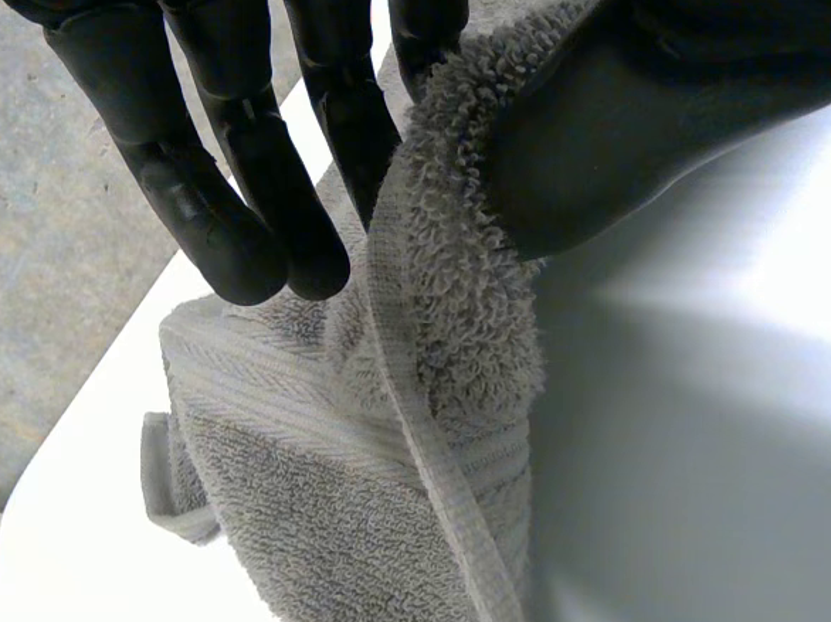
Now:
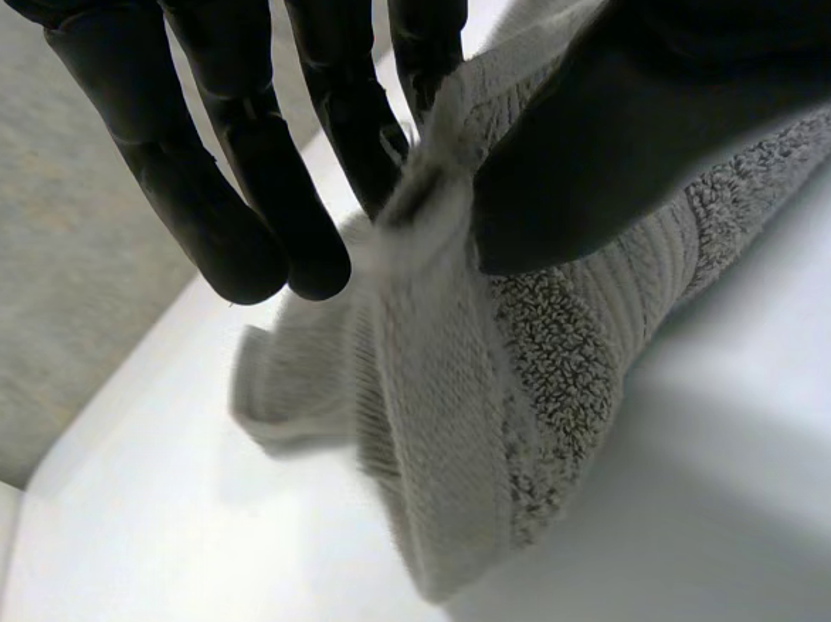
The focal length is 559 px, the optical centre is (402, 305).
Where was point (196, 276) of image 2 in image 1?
[155, 283]
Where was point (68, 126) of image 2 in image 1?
[5, 139]
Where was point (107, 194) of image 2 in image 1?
[54, 206]
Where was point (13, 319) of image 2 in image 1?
out of view
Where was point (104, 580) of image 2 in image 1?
[79, 596]
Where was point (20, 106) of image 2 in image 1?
out of view
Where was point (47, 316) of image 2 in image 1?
[6, 335]
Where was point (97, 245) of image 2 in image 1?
[49, 259]
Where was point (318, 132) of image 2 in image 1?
hidden
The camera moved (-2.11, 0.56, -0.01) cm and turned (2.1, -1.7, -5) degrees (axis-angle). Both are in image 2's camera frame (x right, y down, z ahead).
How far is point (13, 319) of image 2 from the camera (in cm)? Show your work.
Match in image 1: out of view, so can't triangulate
Estimated depth: about 57.2 cm
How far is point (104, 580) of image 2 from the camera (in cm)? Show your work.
Match in image 1: (79, 596)
Lens distortion: small
With the camera's turn undone = (79, 596) rotated by (-2.1, 1.7, 5) degrees = (70, 588)
Parallax in x = 70 - 104 = -34 px
Pixels from centre = 70 - 402 = -332 px
Depth = (focal length * move right - pixels from centre * move ahead) / parallax = (559 * (-2.11) - (-332) * (-0.01)) / (-34) = (-1179.49 - 3.32) / (-34) = -1182.81 / (-34) = 34.8 cm
